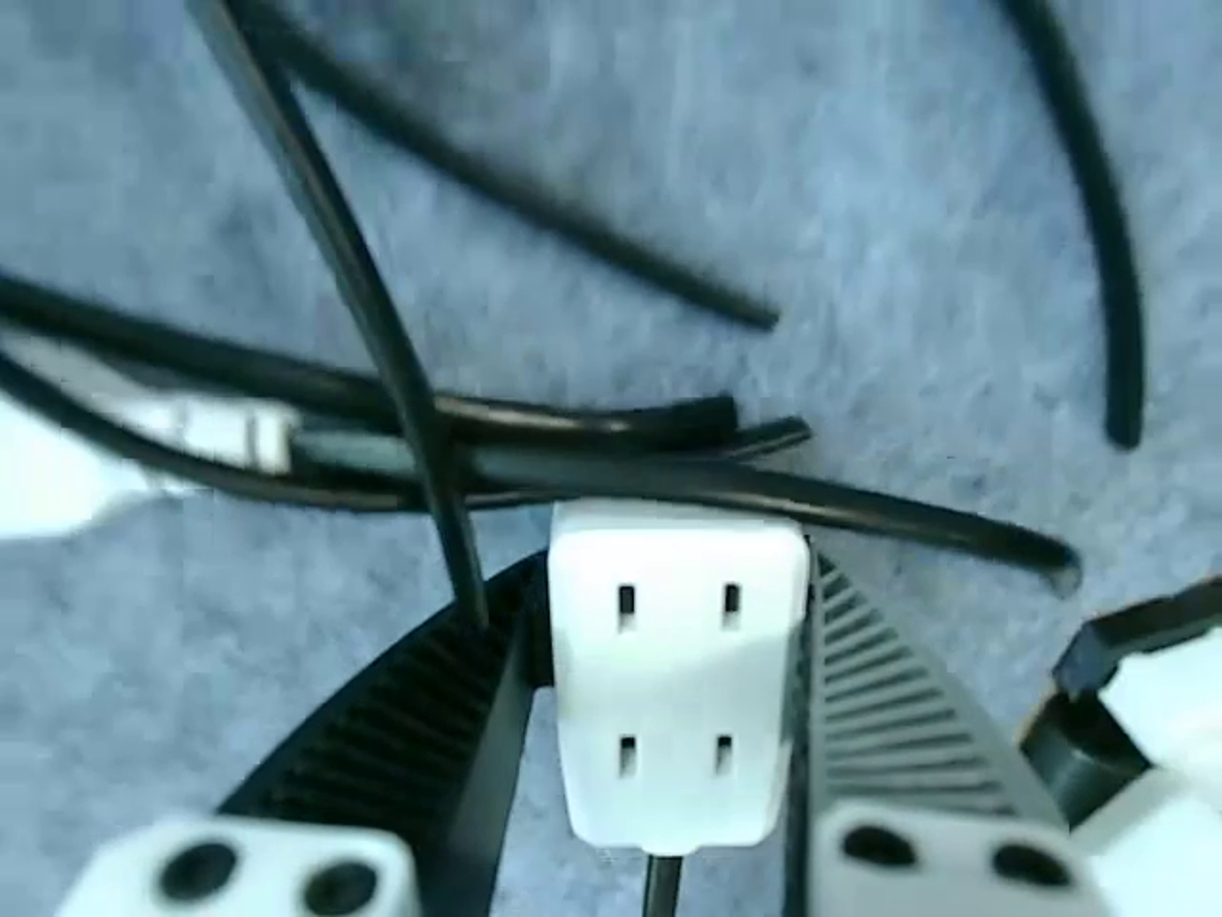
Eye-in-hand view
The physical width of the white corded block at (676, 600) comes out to 0.030 m.
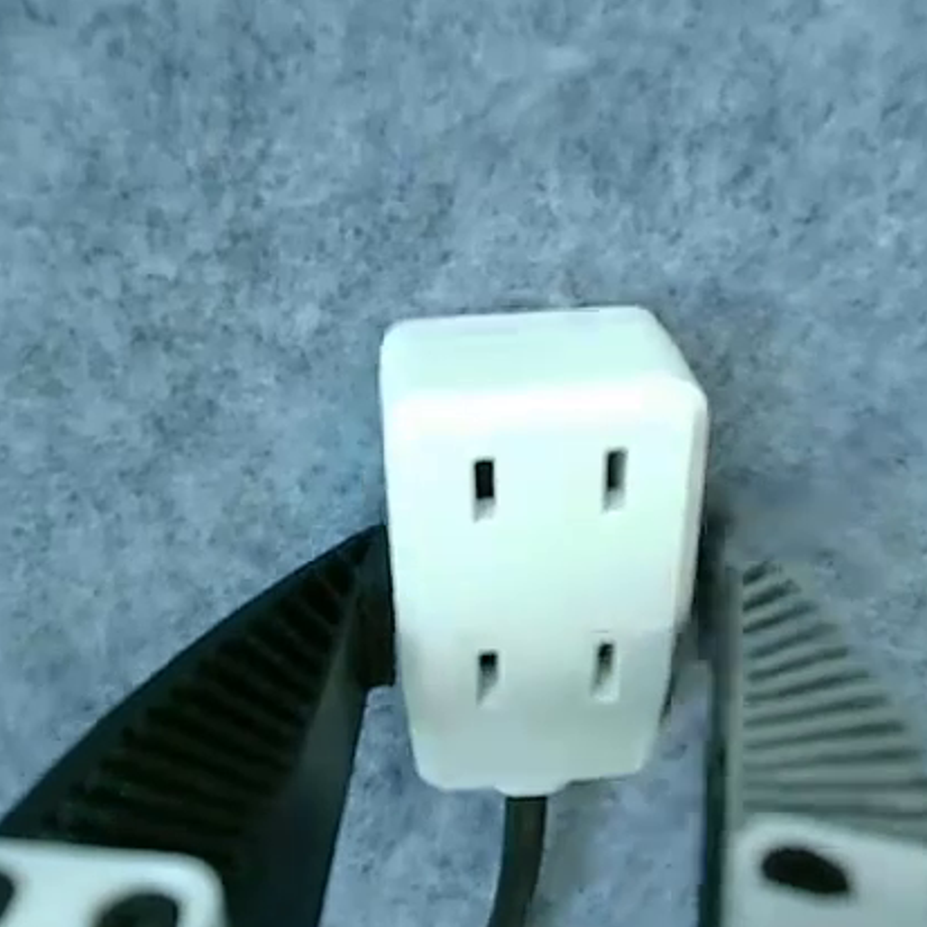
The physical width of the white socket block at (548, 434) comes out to 0.032 m.
